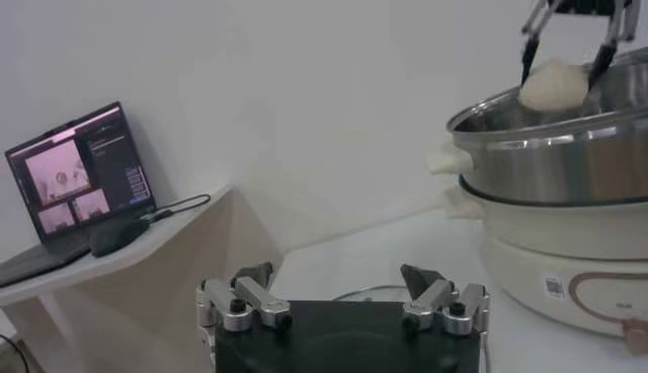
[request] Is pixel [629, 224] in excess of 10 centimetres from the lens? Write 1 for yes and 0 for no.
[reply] 1
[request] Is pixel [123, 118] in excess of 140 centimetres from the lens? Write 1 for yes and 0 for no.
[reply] 0
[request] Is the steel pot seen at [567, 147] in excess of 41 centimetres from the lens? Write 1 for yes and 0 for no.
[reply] 0
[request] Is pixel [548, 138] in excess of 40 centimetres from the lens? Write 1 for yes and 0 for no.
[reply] 0
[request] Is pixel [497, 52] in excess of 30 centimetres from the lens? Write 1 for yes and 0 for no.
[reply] 1
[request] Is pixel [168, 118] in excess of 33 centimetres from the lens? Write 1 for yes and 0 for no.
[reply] 1
